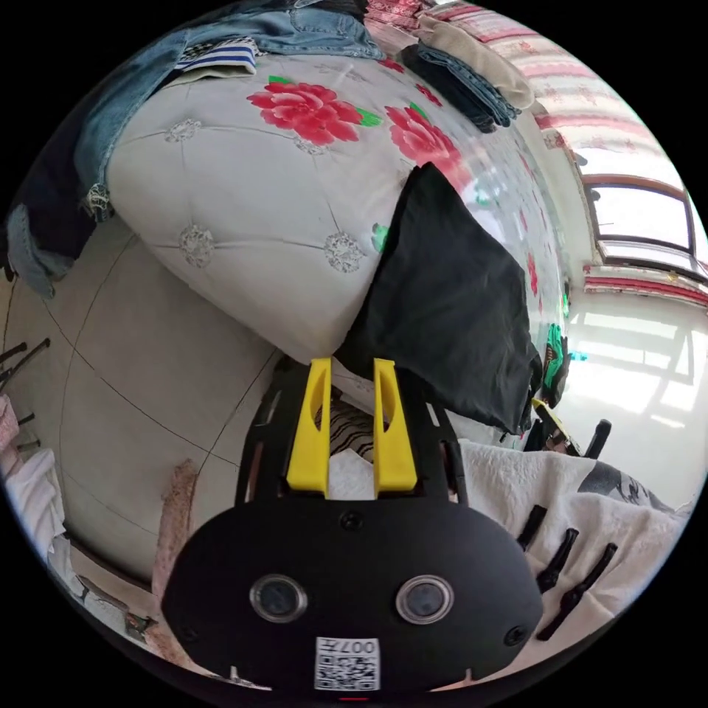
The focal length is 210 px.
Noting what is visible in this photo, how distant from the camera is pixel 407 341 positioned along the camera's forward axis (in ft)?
0.58

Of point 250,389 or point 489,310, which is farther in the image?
point 250,389

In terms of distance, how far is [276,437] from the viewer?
0.239 feet

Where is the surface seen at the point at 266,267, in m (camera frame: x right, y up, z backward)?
(-0.059, 0.061, -0.120)

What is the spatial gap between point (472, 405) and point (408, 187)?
10.74 inches

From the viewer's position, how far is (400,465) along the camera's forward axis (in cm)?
6.6

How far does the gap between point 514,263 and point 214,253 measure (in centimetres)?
40.9

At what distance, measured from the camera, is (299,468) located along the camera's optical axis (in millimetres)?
63

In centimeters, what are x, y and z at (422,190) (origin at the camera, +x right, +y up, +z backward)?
(7.0, 18.1, -17.1)

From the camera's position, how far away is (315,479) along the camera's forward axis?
61 millimetres

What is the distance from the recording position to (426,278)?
18.2 cm

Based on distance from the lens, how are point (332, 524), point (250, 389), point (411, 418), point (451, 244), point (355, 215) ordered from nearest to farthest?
point (332, 524) < point (411, 418) < point (355, 215) < point (451, 244) < point (250, 389)

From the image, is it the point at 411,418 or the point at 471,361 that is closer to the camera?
the point at 411,418

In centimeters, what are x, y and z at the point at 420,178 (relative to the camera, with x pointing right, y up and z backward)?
(6.8, 19.7, -16.5)

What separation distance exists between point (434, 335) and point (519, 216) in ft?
1.82

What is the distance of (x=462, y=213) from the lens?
0.20 m

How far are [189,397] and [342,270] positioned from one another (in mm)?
888

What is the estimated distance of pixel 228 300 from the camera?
128mm

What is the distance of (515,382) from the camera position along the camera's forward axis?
33.9cm

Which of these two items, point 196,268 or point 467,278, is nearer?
point 196,268

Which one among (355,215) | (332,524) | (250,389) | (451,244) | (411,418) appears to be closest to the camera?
(332,524)

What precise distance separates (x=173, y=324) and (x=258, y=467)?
89.8cm

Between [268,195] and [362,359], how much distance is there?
139 millimetres
